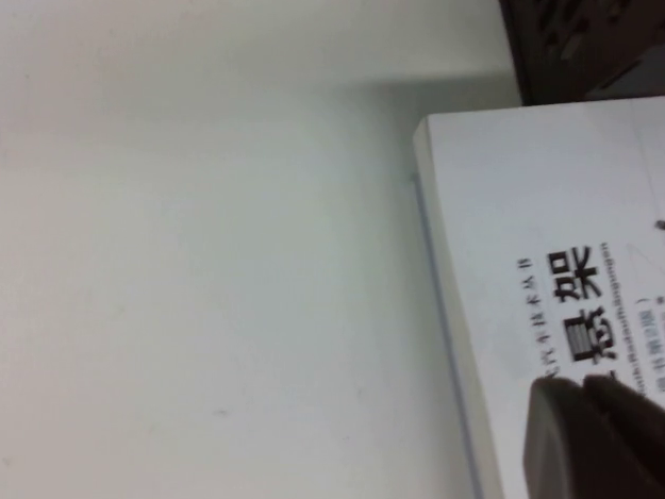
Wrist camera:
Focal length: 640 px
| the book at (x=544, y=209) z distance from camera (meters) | 0.314 |
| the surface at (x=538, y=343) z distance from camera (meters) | 0.296 |
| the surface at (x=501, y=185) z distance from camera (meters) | 0.315 |
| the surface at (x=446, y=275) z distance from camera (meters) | 0.308 |
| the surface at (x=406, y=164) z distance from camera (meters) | 0.347 |
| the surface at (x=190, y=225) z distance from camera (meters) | 0.310 |
